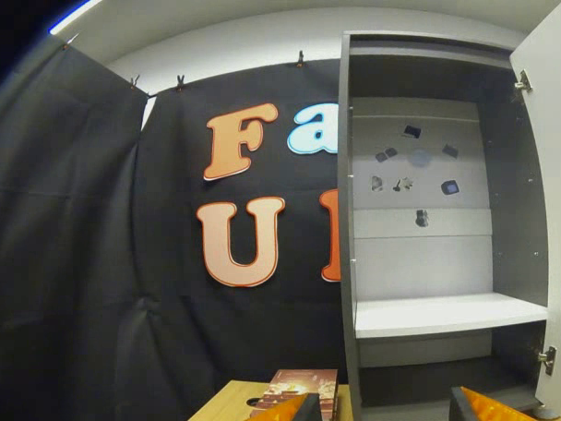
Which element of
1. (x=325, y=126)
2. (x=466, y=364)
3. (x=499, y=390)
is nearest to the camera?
(x=499, y=390)

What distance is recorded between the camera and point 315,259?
897mm

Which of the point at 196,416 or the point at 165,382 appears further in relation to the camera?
the point at 165,382

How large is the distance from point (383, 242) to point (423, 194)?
18.1 centimetres

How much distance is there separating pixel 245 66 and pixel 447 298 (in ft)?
4.291

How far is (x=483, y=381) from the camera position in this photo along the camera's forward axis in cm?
40.3

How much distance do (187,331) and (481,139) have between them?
1244mm

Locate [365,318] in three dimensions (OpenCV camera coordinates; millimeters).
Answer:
(142, 213, 462)

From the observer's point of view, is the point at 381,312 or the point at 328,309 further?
the point at 328,309

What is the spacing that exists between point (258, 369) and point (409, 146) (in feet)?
3.106

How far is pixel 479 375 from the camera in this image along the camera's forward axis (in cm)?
43.7

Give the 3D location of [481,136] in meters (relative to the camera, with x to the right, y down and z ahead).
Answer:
(0.536, -0.271, 0.676)

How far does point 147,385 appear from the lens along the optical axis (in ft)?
2.693

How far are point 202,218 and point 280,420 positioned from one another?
986 mm

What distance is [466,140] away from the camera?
69.1 centimetres

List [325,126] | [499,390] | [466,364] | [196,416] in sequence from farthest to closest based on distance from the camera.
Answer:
[325,126]
[196,416]
[466,364]
[499,390]

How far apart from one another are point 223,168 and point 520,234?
954 millimetres

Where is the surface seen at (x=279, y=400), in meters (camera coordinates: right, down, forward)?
(-0.038, 0.455, 0.524)

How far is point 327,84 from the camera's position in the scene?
1098mm

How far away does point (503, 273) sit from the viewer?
0.534m

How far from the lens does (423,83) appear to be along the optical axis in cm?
63.5

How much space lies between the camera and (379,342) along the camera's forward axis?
61.9 centimetres
